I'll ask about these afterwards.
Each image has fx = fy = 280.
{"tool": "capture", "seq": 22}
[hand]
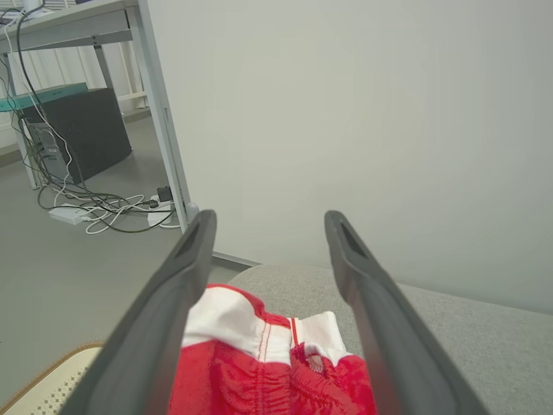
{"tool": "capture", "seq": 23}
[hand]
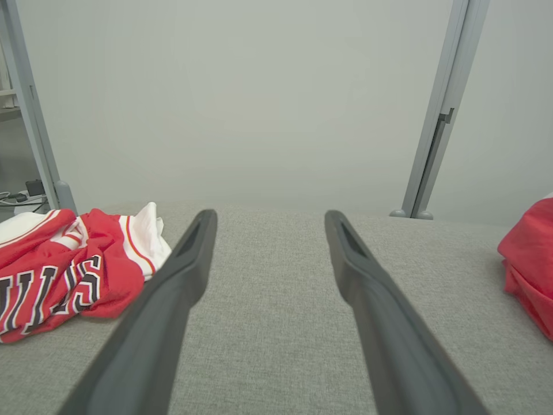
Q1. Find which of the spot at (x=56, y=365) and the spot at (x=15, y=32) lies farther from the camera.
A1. The spot at (x=15, y=32).

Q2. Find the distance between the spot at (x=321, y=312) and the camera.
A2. Around 25.6 cm.

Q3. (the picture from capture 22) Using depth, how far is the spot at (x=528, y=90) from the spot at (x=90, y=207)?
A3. Around 150.6 cm.

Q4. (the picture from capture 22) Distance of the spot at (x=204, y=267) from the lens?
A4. Around 8.6 cm.

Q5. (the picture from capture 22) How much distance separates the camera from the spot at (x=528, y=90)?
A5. Around 38.8 cm.

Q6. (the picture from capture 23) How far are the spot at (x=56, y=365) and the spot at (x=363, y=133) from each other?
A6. Around 64.5 cm.

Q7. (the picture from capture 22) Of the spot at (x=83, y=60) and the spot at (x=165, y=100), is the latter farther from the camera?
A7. No.

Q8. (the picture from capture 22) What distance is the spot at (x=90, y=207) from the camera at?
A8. Around 127.2 cm.

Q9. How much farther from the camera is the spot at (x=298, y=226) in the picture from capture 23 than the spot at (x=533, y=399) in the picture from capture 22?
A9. 18.4 cm.

